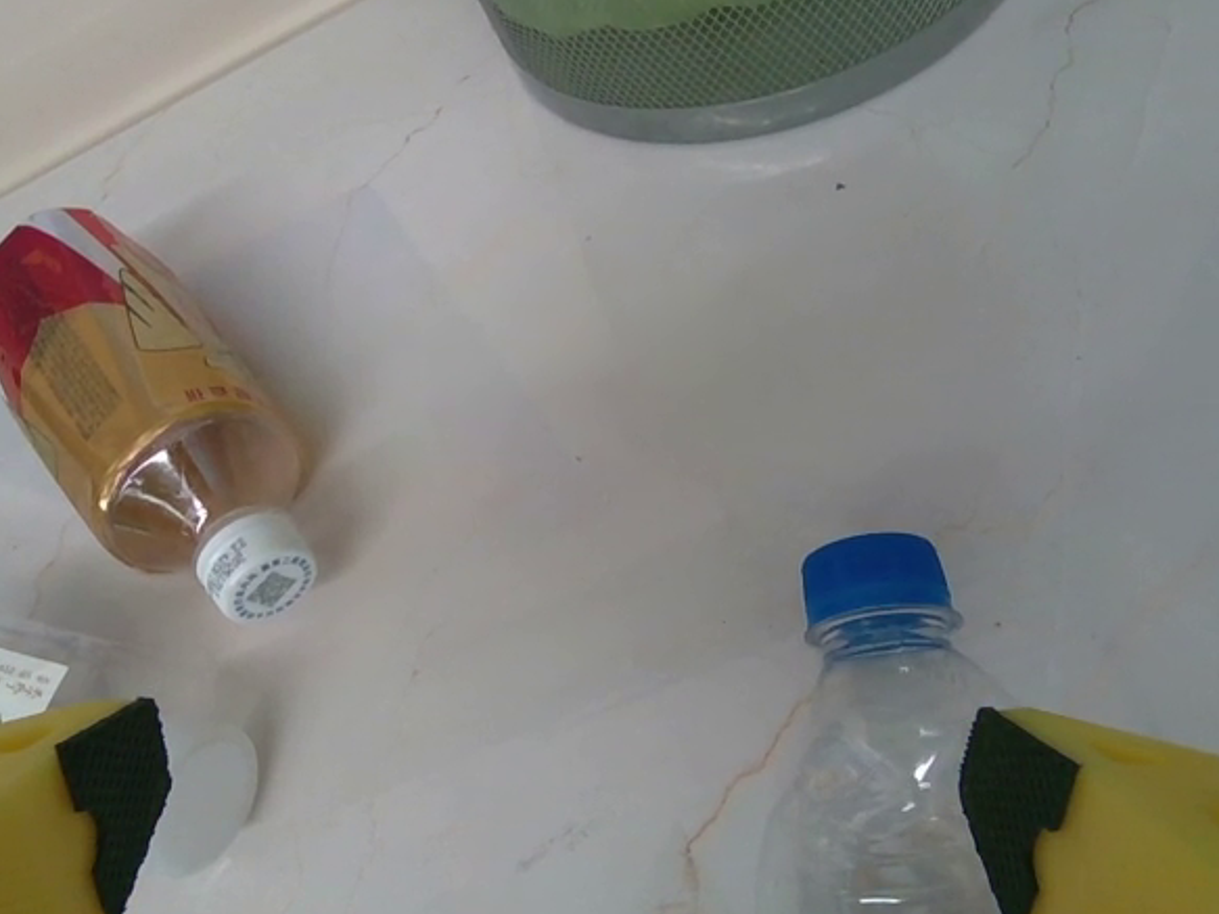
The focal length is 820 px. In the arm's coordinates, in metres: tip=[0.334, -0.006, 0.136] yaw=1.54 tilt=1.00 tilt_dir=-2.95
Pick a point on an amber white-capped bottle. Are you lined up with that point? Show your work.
Amber white-capped bottle: pixel (141, 421)
Going straight down, the gripper lands at: (726, 823)
Error right in the image ≈ -0.149 m
Error up in the image ≈ 0.104 m
Image right, in the arm's axes = (cos(yaw), sin(yaw)) = (cos(1.54), sin(1.54)) = (0.031, 1.000)
Image up, in the arm's axes = (-sin(yaw), cos(yaw)) = (-1.000, 0.031)
Move = error right × image right + error up × image up = -0.149 × (0.031, 1.000) + 0.104 × (-1.000, 0.031) = (-0.109, -0.146) m
Goal = tip + move = (0.334, -0.006) + (-0.109, -0.146) = (0.225, -0.152) m
Length of the move = √((-0.109)² + (-0.146)²) = 0.182 m
Lined up (within 0.02 m)? 0.182 ≥ 0.02, so no
